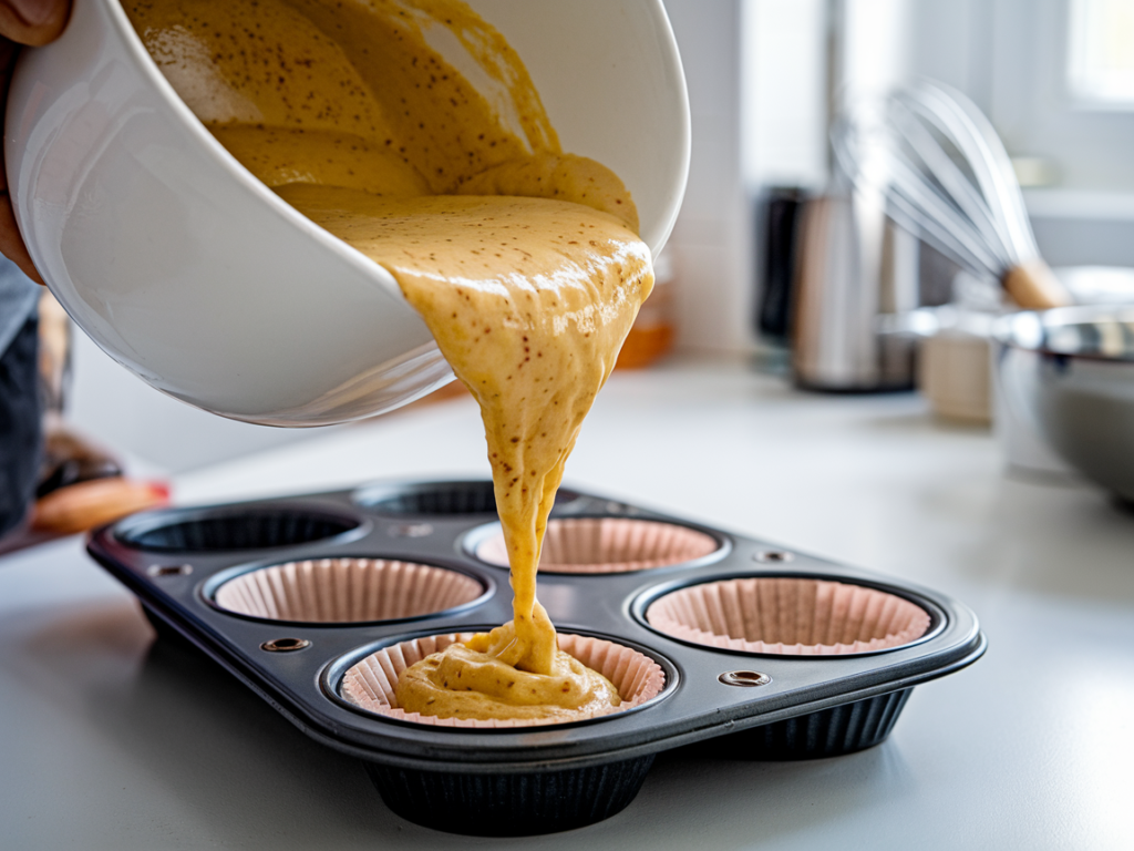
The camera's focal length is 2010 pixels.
i need the depth for pixel column 451, row 269
Use centimeters. Number only.
45.1
What is the depth value of the pink paper liner at column 587, row 650 (centimeters)? Number only.
50.5
depth from camera for the muffin tin at column 578, row 604
Use centimeters. Number only.
52.5
